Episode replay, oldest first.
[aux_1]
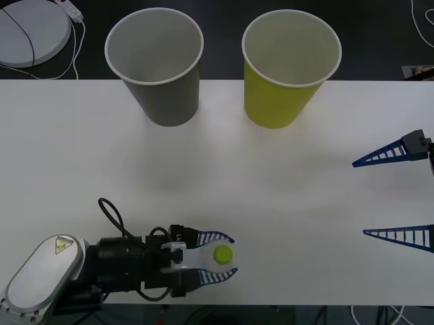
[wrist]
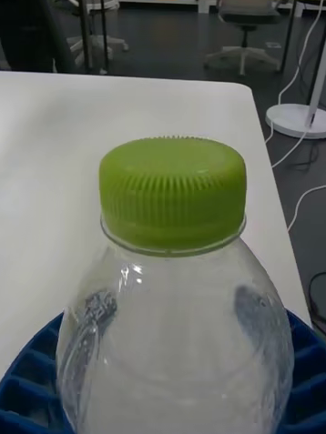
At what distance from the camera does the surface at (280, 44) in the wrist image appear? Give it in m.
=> 3.74 m.
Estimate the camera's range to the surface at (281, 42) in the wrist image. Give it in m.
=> 3.77 m.
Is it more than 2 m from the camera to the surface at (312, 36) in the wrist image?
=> Yep.
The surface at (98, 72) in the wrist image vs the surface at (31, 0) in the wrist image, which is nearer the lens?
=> The surface at (31, 0) in the wrist image.
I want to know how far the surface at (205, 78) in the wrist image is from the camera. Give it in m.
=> 2.96 m.
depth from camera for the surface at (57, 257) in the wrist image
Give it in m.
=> 0.34 m.
